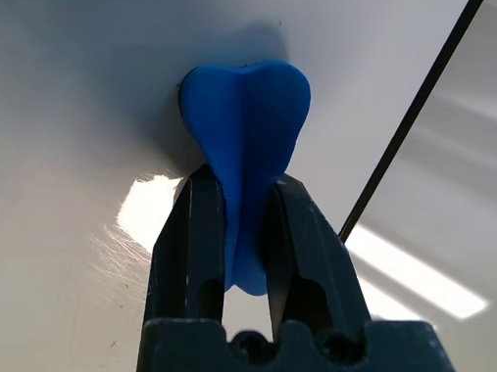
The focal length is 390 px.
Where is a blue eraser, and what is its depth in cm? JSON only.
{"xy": [245, 123], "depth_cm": 10.7}
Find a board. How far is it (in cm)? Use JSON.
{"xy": [50, 114], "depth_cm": 11.0}
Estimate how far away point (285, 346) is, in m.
0.061
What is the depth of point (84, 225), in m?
0.131
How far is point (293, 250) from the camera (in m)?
0.086
